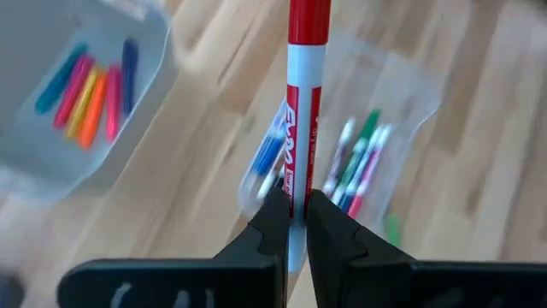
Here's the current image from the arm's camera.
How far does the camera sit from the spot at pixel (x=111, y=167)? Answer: Around 259 millimetres.
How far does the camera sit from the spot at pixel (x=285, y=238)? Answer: Around 68 millimetres.
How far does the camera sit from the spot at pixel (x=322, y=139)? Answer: Around 325 millimetres.
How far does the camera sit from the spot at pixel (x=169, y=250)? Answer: Around 287 millimetres.
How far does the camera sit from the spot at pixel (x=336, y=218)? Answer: Around 80 millimetres.
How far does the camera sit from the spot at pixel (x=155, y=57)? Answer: Around 313 millimetres.
